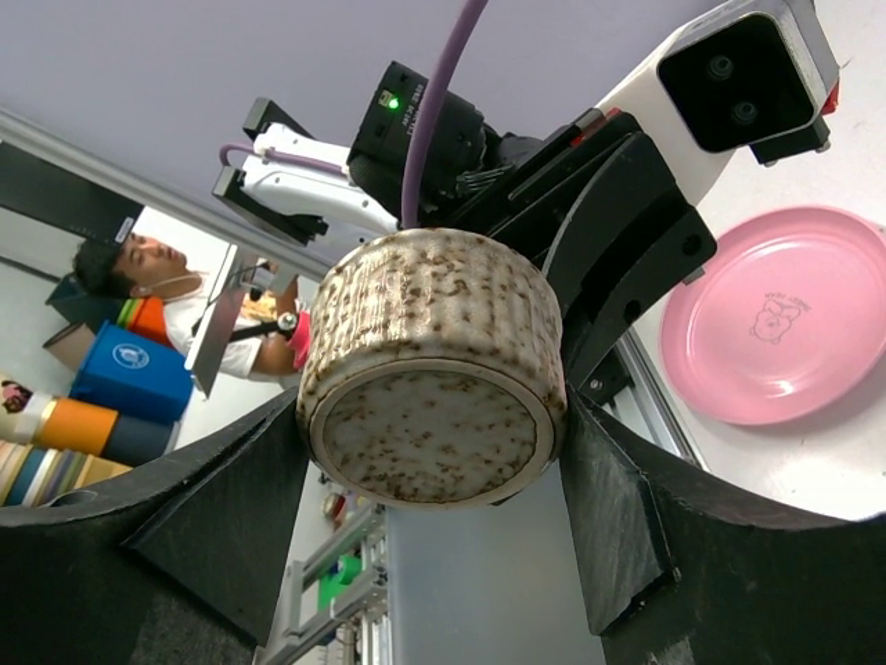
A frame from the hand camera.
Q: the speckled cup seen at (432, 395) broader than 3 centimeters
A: yes
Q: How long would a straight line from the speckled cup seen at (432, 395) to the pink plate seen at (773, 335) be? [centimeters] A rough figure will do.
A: 44 centimeters
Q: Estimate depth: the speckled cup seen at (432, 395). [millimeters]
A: 122 millimeters
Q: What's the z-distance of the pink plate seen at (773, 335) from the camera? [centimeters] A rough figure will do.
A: 46 centimeters
